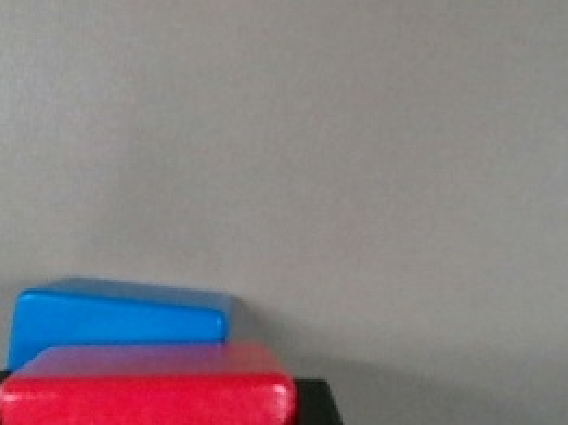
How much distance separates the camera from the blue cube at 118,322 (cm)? around 19 cm
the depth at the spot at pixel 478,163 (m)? around 0.24 m
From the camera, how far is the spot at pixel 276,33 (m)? around 0.24 m
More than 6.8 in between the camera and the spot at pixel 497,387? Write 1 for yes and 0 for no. 1
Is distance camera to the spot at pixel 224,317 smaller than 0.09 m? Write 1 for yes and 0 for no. 0
